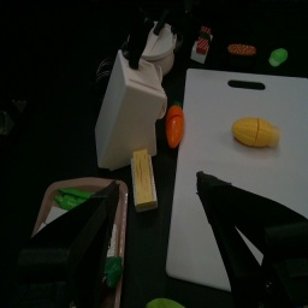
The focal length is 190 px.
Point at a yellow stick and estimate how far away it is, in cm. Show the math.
Position in the image: (143, 178)
Endpoints: (132, 182), (153, 179)
Size in pixels = √((153 − 132)² + (182 − 179)²) = 21 px
Real size ≈ 3.2 cm
Depth = focal length × real size / size in pixels = 190 × 3.2 / 21 = 29.0 cm
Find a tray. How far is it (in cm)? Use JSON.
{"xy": [123, 212], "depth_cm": 30.0}
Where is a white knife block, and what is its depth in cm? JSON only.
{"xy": [125, 109], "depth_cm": 26.6}
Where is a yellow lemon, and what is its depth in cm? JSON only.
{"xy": [254, 132], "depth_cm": 32.4}
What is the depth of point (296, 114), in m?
0.38
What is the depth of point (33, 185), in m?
0.35
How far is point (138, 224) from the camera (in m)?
0.30
